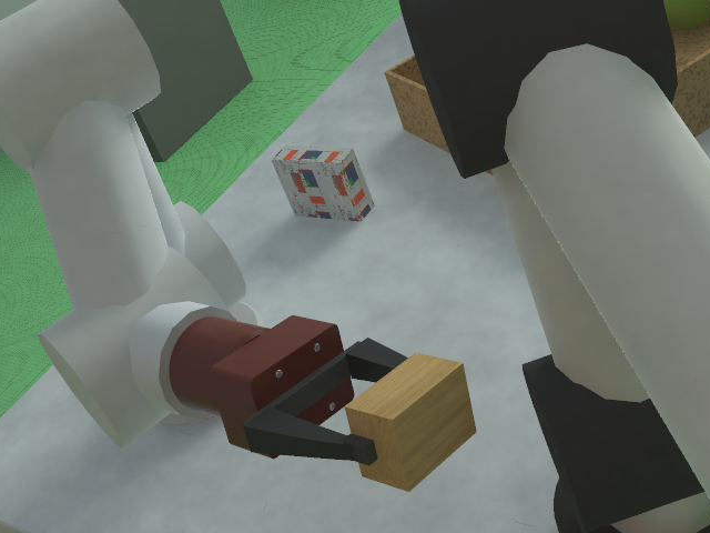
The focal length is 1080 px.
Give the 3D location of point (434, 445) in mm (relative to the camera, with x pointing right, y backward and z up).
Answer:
(44, -604, -100)

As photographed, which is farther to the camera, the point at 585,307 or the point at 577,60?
the point at 585,307

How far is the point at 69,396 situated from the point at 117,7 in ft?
1.376

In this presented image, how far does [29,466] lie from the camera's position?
96.5 centimetres

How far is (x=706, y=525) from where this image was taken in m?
0.648

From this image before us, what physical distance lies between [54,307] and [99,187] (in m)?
2.022

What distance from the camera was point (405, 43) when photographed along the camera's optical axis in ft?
4.634

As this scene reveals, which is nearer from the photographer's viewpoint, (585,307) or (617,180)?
(617,180)

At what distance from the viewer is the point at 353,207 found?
43.20 inches

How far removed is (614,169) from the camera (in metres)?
0.488

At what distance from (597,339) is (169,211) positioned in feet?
1.332

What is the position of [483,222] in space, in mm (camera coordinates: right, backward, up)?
(123, -1036, 42)

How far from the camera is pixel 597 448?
594 millimetres

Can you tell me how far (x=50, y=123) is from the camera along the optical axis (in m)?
0.745

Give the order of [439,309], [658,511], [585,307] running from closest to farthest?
[585,307] < [658,511] < [439,309]

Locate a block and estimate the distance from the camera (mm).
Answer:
(413, 419), 587 mm

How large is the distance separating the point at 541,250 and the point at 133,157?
33.3 cm

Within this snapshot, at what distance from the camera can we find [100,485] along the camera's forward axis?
2.996 ft

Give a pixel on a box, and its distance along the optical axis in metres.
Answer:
(323, 182), 1.097 metres
